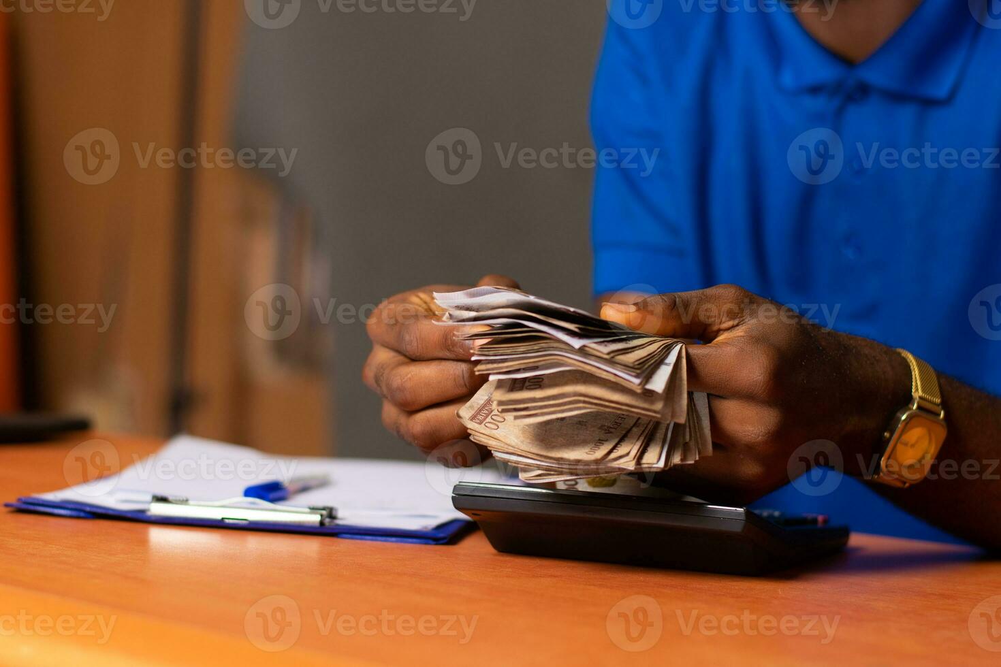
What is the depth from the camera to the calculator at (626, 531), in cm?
115.9
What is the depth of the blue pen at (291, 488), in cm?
129.3
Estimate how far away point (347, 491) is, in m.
1.341
